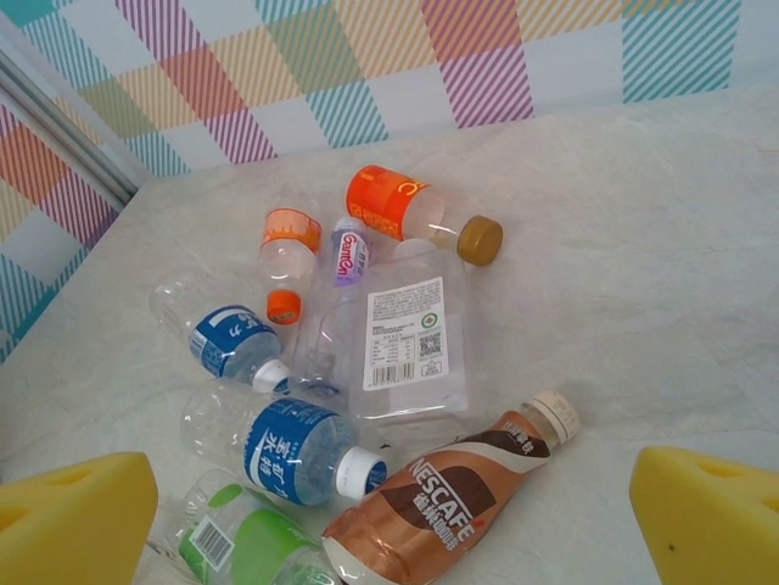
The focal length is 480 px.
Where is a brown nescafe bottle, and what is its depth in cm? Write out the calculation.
Pixel: (450, 494)
Edges: (428, 454), (487, 531)
Span in the image = √((487 - 428)² + (531 - 454)²) = 97 px
Physical span ≈ 5.1 cm
Distance = focal length · physical span / span in the image = 480 · 5.1 / 97 = 25.2 cm
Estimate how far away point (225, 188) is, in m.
0.679
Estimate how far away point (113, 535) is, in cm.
8.2
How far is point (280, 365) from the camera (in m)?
0.400
